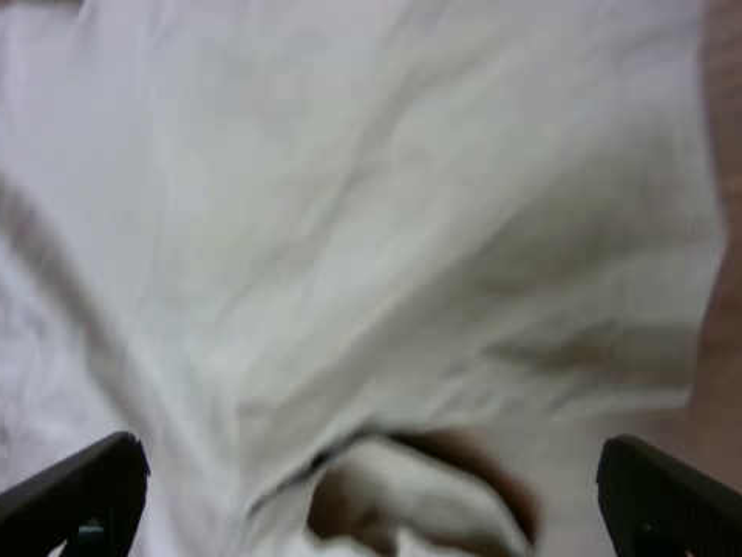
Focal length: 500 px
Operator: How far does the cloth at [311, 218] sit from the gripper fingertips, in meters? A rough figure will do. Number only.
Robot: 0.19
